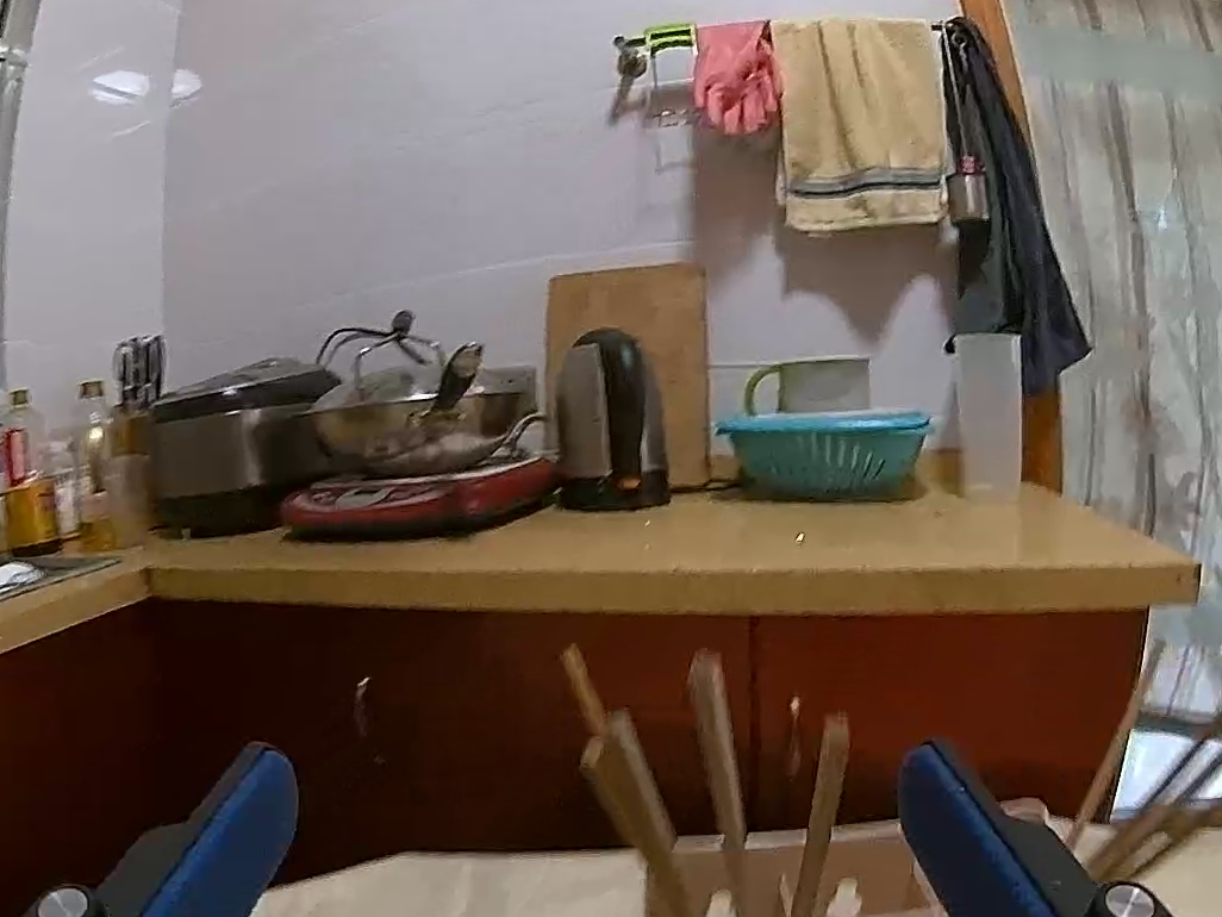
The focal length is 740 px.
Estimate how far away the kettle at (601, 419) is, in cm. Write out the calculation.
Real span ≈ 13.6 cm
Edges: (556, 422), (661, 416)
Span in the image = sqrt((661 - 556)^2 + (422 - 416)^2) = 105 px
Distance = focal length * real span / span in the image = 740 * 13.6 / 105 = 95.8 cm
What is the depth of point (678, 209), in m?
1.10
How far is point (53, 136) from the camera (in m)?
1.02
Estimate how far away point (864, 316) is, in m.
1.06
